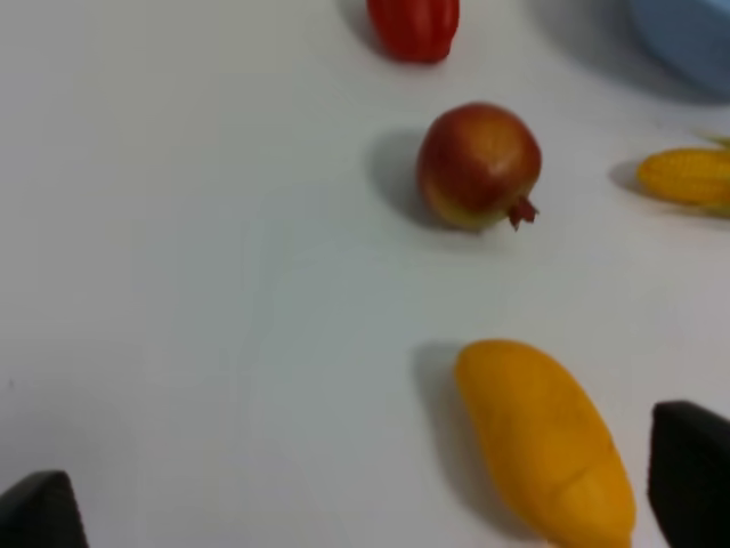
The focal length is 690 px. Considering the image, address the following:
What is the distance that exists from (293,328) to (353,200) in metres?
0.097

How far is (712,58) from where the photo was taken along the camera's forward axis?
48.4 cm

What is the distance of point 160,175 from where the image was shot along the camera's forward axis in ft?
1.404

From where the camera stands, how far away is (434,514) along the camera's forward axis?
13.04 inches

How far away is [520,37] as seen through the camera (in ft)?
1.775

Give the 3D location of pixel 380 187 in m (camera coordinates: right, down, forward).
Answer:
(0.011, -0.052, 0.439)

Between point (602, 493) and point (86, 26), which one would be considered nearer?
point (602, 493)

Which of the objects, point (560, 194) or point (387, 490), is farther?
point (560, 194)

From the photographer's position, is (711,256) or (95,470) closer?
(95,470)

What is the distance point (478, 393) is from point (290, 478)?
3.94 inches

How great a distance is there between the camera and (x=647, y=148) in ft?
1.589

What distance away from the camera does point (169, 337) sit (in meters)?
0.373

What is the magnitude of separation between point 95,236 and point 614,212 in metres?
0.318

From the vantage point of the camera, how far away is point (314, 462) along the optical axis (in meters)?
0.343

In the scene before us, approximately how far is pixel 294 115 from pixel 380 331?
0.167m

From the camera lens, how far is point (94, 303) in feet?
1.243

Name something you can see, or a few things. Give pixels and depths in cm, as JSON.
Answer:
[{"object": "mango", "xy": [544, 438], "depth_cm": 29.7}, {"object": "pomegranate", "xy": [478, 166], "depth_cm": 37.0}]

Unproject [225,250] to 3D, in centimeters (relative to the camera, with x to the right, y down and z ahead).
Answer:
(-8.1, -1.1, 40.5)
